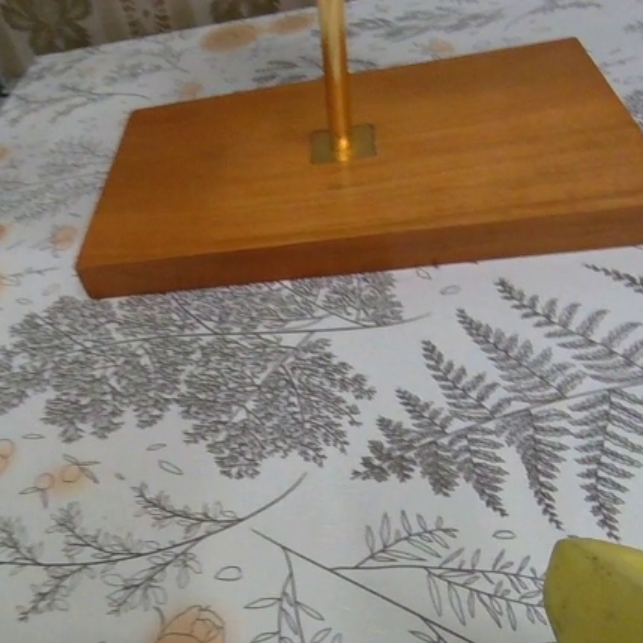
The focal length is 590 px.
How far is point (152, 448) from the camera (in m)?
0.187
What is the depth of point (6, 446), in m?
0.200
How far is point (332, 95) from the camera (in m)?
0.222
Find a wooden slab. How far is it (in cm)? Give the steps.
Position in the image: (513, 153)
Edge pixels: (101, 197), (641, 137)
Span in pixels = √((641 - 101)² + (197 - 137)²) = 543 px
Physical span ≈ 20.9 cm
Depth = focal length × physical span / span in pixels = 590 × 20.9 / 543 = 22.7 cm
